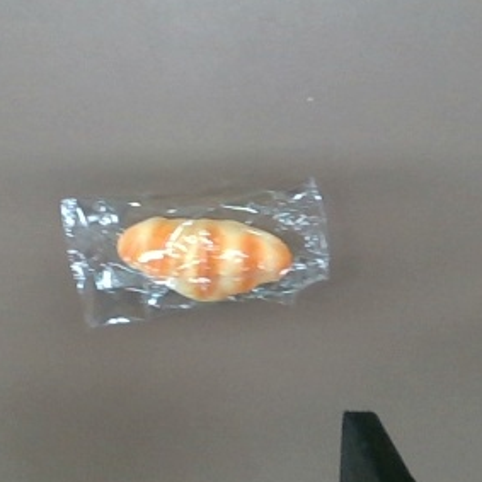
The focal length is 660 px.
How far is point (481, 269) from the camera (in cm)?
51.6
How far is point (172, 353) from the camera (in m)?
0.539
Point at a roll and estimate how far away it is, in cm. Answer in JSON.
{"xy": [198, 252], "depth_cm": 48.6}
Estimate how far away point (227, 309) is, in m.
0.530
